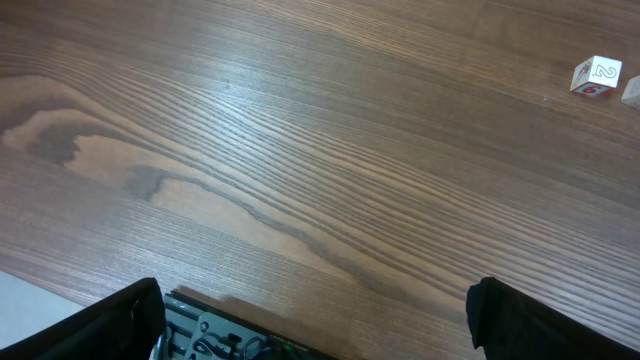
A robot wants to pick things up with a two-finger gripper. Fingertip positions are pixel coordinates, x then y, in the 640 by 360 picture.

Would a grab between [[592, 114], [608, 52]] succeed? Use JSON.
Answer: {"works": true}

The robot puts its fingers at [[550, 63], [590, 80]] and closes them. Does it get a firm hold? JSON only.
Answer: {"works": false, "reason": "finger_hits_object"}

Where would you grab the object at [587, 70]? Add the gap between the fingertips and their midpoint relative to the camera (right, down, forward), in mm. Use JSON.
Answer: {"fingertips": [[567, 76], [607, 92]], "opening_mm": 46, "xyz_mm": [303, -110, 365]}

